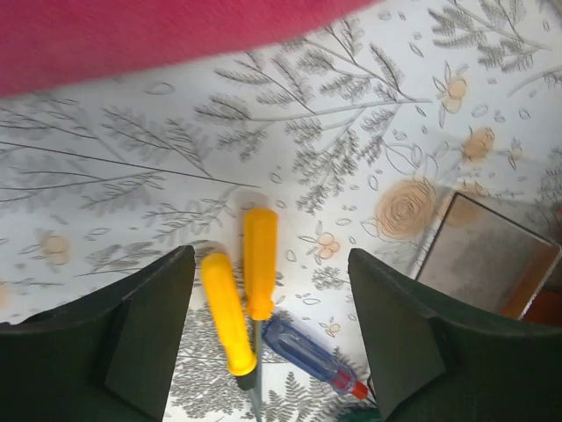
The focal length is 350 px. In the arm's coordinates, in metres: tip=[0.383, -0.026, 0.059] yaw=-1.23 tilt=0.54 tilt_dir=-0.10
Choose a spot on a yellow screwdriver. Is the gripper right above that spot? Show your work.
Yellow screwdriver: pixel (260, 220)
Going straight down, the gripper lands at: (259, 231)
Offset right in the picture ~ 0.001 m
Offset up in the picture ~ 0.006 m
Picture right, in the arm's axes = (cos(yaw), sin(yaw)) = (cos(-1.23), sin(-1.23)) = (0.334, -0.942)
Picture up, in the arm's axes = (-sin(yaw), cos(yaw)) = (0.942, 0.334)
Move = offset right * picture right + offset up * picture up = 0.001 * (0.334, -0.942) + 0.006 * (0.942, 0.334) = (0.006, 0.001) m
Target = tip + move = (0.383, -0.026) + (0.006, 0.001) = (0.389, -0.025) m
Length of the move = sqrt(0.006**2 + 0.001**2) = 0.006 m
Lined up (within 0.02 m)? 0.006 < 0.02, so yes
